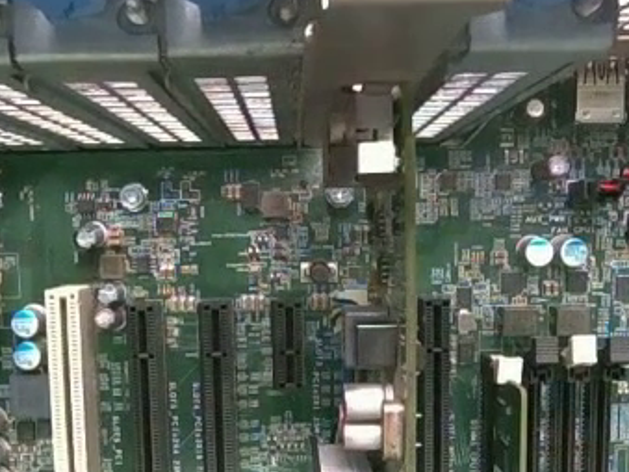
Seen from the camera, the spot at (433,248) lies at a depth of 8.3in.
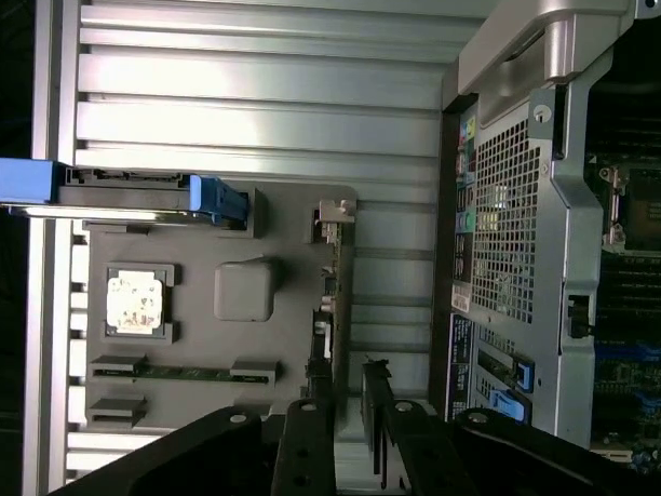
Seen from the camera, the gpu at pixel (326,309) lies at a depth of 11.3in.
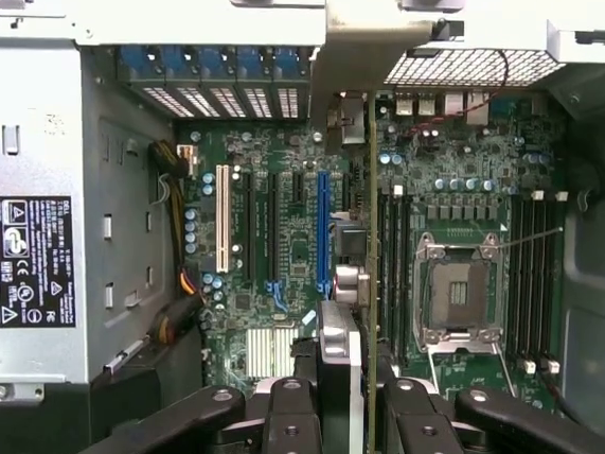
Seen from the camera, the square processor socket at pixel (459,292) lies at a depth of 13.8in.
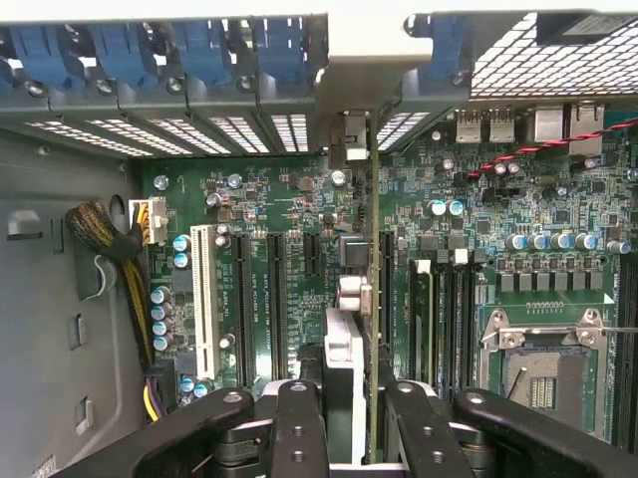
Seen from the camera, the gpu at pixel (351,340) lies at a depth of 5.0in.
